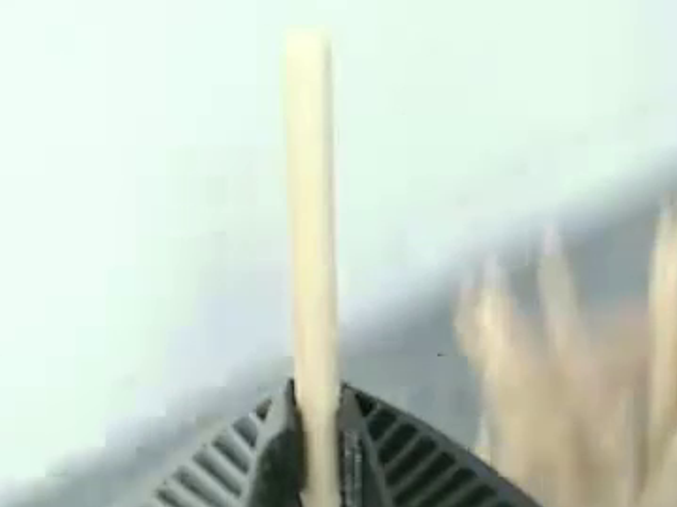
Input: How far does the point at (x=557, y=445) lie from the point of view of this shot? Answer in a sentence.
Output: The picture puts the point at (x=557, y=445) at a depth of 270 millimeters.
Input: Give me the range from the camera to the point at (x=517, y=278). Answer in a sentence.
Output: The point at (x=517, y=278) lies at roughly 556 millimeters from the camera.
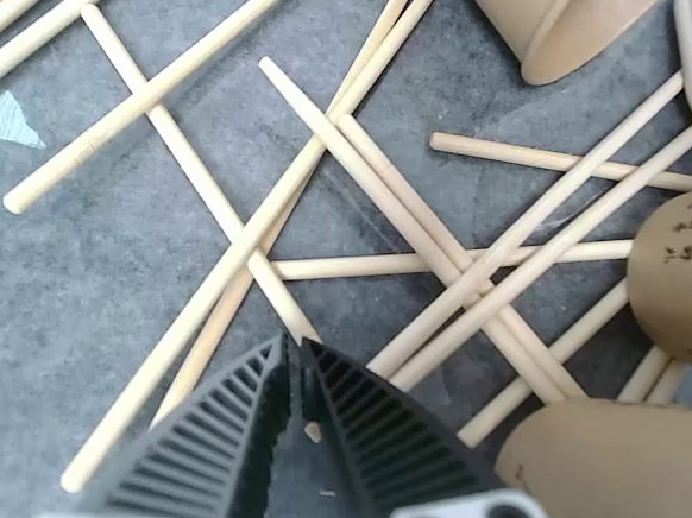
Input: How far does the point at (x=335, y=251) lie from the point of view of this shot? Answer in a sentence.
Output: The picture puts the point at (x=335, y=251) at a depth of 158 millimeters.
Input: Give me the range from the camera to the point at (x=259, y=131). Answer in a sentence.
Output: The point at (x=259, y=131) lies at roughly 165 millimeters from the camera.
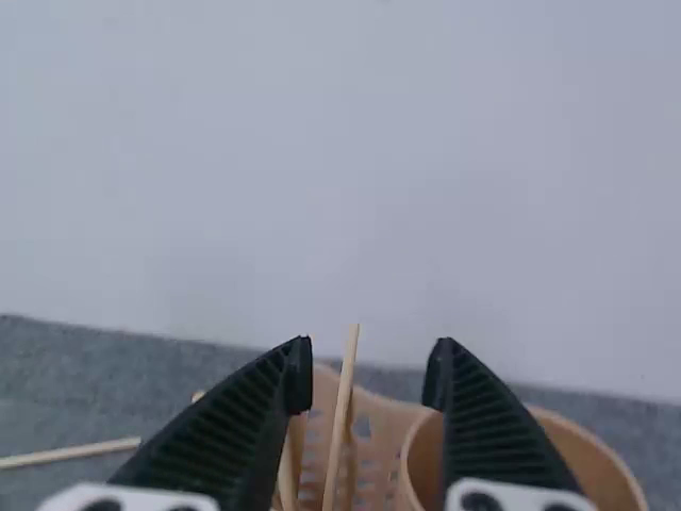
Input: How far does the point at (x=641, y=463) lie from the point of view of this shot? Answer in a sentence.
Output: The picture puts the point at (x=641, y=463) at a depth of 393 millimeters.
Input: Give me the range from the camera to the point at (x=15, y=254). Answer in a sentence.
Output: The point at (x=15, y=254) lies at roughly 436 millimeters from the camera.
